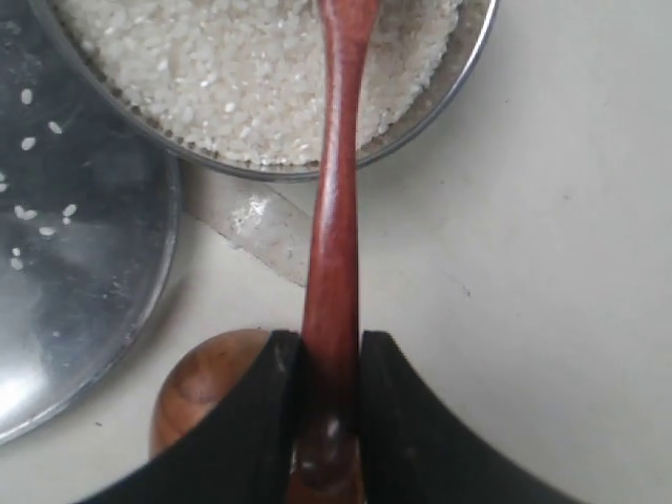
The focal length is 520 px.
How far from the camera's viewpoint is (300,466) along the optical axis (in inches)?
4.26

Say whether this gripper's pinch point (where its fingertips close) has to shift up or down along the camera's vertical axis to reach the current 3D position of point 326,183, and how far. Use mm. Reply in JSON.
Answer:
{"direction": "up", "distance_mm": 43}

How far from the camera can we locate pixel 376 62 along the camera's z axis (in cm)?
17.0

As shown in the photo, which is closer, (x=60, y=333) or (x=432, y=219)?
(x=60, y=333)

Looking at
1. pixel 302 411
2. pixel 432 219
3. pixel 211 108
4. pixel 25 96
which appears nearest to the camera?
pixel 302 411

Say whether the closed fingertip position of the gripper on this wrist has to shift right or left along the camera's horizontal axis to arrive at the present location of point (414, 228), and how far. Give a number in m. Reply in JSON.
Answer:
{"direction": "right", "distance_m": 0.039}

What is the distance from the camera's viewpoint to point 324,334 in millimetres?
112

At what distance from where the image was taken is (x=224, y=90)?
0.502 feet

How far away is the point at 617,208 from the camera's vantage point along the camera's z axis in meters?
0.288

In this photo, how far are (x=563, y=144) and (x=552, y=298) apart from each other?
3.33 inches

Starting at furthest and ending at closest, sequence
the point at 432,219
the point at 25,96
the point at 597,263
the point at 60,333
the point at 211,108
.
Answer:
the point at 597,263 > the point at 432,219 > the point at 60,333 > the point at 25,96 > the point at 211,108

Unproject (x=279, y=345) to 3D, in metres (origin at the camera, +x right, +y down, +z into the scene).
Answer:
(-0.011, 0.023, 0.105)

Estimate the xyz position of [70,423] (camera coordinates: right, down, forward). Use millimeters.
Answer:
(-111, 81, 219)

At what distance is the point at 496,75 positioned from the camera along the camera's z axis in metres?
0.246

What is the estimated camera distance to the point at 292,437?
9.9cm

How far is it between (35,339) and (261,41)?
0.473 feet

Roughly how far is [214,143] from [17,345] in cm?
11.9

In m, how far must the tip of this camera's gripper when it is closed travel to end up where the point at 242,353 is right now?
0.084

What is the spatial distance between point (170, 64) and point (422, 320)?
175mm

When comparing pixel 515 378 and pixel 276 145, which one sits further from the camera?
pixel 515 378

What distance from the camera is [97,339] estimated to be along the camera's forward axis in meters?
0.206

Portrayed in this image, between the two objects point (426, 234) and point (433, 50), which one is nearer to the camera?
point (433, 50)

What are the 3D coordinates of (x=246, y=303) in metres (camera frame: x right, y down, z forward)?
(-0.040, 0.033, 0.232)

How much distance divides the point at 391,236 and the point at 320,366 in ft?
0.470

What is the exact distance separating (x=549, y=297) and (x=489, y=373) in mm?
53

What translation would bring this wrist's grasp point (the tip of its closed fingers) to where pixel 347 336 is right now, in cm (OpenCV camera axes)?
(0.3, -0.9, -0.8)

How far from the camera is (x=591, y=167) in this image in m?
0.276
